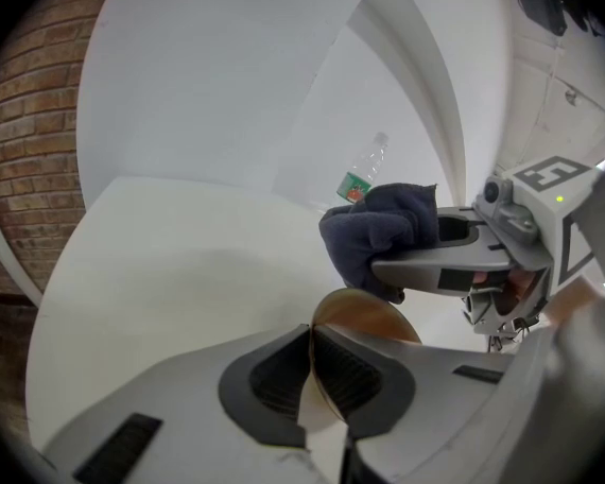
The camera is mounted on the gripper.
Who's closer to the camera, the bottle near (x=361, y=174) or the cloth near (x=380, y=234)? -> cloth
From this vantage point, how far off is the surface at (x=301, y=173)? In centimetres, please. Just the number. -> 38.9
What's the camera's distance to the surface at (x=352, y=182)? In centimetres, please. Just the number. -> 33.5
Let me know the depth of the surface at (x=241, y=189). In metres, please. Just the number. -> 0.330
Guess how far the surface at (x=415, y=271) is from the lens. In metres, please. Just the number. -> 0.099
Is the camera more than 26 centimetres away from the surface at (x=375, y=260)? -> Nope
